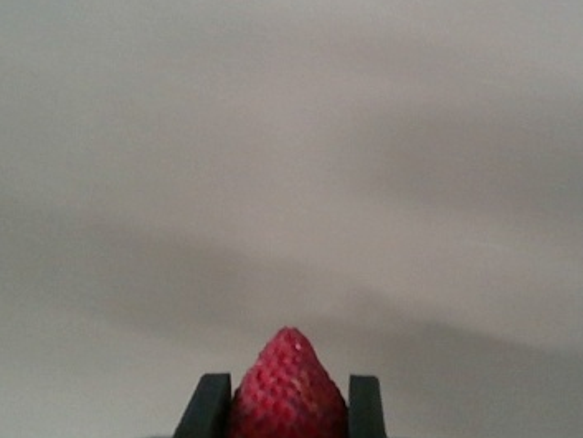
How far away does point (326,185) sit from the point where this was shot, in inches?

approx. 8.1 inches

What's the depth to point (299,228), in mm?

approx. 212 millimeters

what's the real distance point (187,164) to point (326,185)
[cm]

approx. 4.7 centimeters

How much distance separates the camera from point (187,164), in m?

approx. 0.213 meters

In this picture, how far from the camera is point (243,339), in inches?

approx. 9.1 inches

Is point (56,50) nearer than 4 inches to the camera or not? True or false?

false

